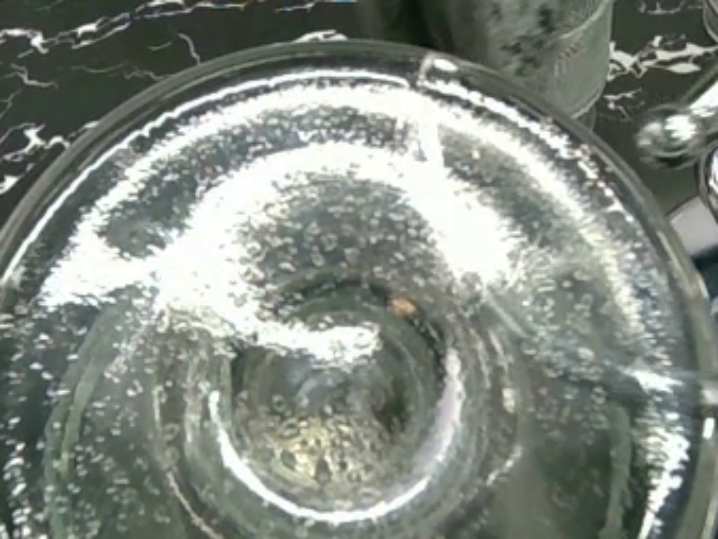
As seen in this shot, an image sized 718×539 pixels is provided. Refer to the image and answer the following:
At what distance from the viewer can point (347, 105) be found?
0.07 meters

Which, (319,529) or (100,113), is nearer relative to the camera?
(319,529)

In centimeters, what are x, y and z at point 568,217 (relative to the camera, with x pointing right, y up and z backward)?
(1.6, 0.4, -6.5)

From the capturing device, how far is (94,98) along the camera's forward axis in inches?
21.38

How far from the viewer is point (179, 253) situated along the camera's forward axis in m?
0.07

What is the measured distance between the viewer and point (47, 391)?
0.199ft

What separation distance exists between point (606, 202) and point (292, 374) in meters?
0.03

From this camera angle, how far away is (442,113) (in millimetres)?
67

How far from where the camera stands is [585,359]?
0.200 feet

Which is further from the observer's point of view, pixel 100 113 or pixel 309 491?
pixel 100 113

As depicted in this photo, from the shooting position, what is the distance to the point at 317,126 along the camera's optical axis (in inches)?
2.67

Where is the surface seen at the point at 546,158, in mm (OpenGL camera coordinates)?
(15, 9, -66)

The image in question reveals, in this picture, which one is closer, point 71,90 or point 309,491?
point 309,491

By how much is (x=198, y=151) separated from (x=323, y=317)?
1.8cm

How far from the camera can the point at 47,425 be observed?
6.0 cm

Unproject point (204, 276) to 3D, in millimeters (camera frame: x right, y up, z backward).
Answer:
(-12, -1, -65)

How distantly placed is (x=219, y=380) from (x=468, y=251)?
0.070 ft

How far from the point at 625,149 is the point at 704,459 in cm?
40.8

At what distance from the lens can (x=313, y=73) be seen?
0.07m

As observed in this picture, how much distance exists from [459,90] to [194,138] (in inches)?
0.88
